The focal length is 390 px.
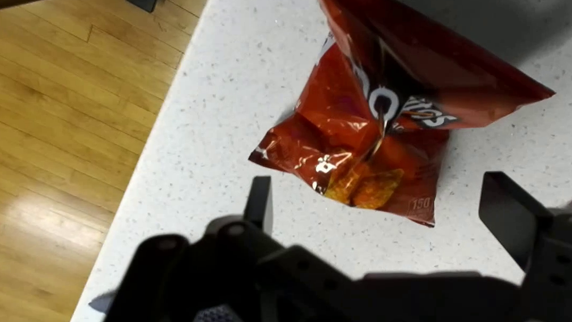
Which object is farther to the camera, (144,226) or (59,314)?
(59,314)

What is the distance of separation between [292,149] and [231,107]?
5.6cm

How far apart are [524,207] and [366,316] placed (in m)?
0.083

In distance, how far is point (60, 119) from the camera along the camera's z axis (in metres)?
1.328

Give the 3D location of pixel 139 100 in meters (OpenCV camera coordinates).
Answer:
(-0.473, -0.195, 1.277)

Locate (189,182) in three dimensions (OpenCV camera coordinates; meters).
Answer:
(-0.071, 0.016, 0.292)

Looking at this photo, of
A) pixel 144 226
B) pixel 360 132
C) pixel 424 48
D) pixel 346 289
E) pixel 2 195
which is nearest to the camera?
pixel 346 289

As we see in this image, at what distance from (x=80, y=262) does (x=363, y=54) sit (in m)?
1.805

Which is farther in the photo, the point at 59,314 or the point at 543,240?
the point at 59,314

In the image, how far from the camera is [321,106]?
218 millimetres

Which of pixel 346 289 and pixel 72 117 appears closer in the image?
pixel 346 289

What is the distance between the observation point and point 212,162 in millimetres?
281

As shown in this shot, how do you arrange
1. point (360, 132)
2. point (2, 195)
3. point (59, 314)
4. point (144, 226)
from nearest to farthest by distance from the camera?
point (360, 132)
point (144, 226)
point (2, 195)
point (59, 314)

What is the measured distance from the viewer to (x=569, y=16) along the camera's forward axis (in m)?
0.208

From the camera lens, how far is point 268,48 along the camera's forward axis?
0.235 metres

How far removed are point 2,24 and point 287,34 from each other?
1290mm

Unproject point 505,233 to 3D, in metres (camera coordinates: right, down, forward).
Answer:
(0.080, 0.026, 0.139)

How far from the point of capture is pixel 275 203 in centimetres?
29.2

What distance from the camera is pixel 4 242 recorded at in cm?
163.6

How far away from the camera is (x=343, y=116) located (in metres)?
0.210

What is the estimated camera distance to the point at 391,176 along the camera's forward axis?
0.709 ft

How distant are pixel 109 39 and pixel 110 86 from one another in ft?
0.493

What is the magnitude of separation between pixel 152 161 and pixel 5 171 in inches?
57.96
